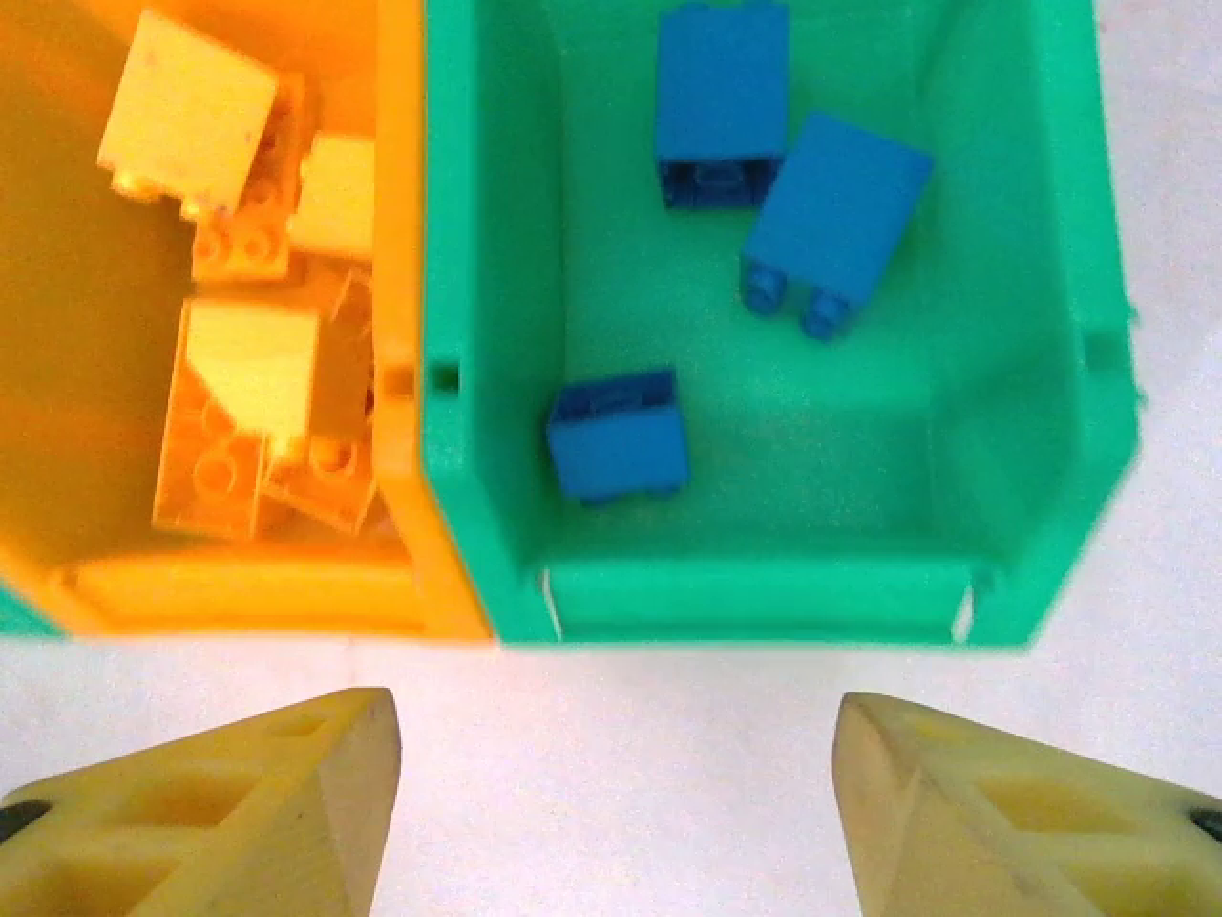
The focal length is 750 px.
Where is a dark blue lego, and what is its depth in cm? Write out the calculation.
Location: (617, 444)
Edge pixels: (551, 450), (683, 428)
Apparent size = √((683 − 551)² + (450 − 428)²) = 134 px
True size ≈ 3.1 cm
Distance = focal length × true size ÷ apparent size = 750 × 3.1 ÷ 134 = 17.4 cm
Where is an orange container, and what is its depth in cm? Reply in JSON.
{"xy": [96, 266], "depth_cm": 20.0}
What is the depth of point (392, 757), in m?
0.093
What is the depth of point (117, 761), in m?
0.072
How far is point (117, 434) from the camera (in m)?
0.205
